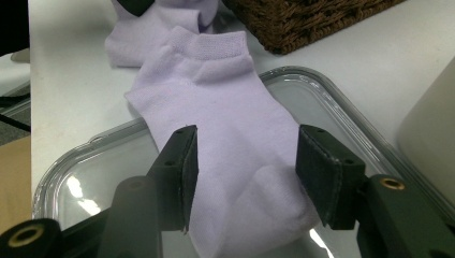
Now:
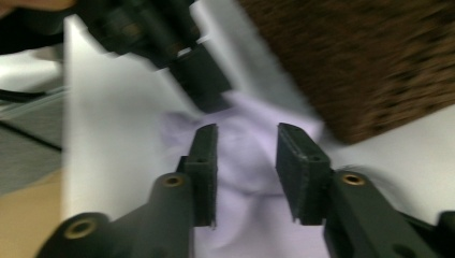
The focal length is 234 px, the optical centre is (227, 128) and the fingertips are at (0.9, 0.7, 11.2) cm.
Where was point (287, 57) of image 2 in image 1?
out of view
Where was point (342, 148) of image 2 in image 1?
[278, 59]
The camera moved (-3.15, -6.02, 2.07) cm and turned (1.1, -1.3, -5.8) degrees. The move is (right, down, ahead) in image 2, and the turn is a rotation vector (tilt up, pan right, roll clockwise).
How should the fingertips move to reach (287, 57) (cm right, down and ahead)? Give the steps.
In image 1: out of view, so can't triangulate
Estimated depth ≈ 19.0 cm
Right of the camera = (x - centre x) * depth / focal length = (287 - 227) * 19.0 / 234 = 4.9 cm
Down from the camera = (y - centre y) * depth / focal length = (57 - 128) * 19.0 / 234 = -5.8 cm
From the fingertips = (right, down, depth) - fingertips = (4.9, -5.8, 19.0) - (0.9, 0.7, 11.2) = (4.0, -6.5, 7.8) cm
Is that point where the fingertips would close? no
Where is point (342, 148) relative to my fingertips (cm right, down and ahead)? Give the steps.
In image 1: (278, 59)
Lens distortion: small
With the camera's turn undone = (278, 59) rotated by (-1.1, 1.3, 5.8) degrees = (290, 69)
Parallax in y = 69 - 148 = -79 px
Pixels from centre = 69 - 128 = -59 px
Depth = (focal length * move down - pixels from centre * move ahead) / parallax = (234 * (-6.02) - (-59) * 2.07) / (-79) = (-1408.68 - (-122.13)) / (-79) = -1286.55 / (-79) = 16.3 cm
Right of the camera = (x - centre x) * depth / focal length = (342 - 227) * 16.3 / 234 = 8.0 cm
Down from the camera = (y - centre y) * depth / focal length = (148 - 128) * 16.3 / 234 = 1.4 cm
From the fingertips = (right, down, depth) - fingertips = (8.0, 1.4, 16.3) - (0.9, 0.7, 11.2) = (7.1, 0.7, 5.1) cm
Is that point where the fingertips would close? no
